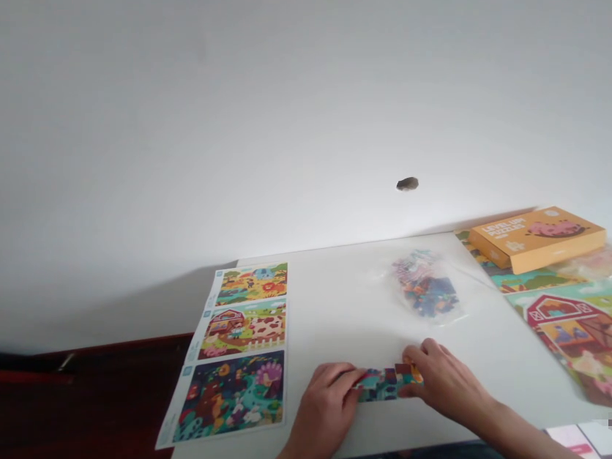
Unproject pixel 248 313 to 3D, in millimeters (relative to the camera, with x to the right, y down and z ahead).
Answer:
(-110, 225, 499)

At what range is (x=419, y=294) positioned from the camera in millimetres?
409

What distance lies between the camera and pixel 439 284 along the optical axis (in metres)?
0.404

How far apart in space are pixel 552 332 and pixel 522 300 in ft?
0.239

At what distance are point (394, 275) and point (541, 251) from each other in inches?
11.52

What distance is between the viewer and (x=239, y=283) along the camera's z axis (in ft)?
1.878

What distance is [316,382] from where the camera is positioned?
31.6 centimetres

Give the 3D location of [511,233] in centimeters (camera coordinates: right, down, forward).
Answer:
(43.7, 1.1, 40.5)

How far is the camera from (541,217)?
1.350 ft

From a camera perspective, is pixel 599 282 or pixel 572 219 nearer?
pixel 599 282

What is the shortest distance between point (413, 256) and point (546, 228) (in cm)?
29.1

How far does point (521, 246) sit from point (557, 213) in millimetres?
170

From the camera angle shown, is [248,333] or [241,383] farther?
[248,333]

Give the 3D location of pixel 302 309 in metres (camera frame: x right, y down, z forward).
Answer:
(-0.003, 0.211, 0.468)

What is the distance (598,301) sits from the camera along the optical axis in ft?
1.025

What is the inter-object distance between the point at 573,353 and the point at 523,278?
0.168 meters

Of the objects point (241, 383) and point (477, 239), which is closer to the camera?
point (241, 383)

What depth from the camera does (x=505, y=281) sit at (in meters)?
0.391

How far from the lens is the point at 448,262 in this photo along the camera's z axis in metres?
0.441

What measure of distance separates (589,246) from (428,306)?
0.372 metres

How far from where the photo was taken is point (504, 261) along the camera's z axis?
1.271 feet
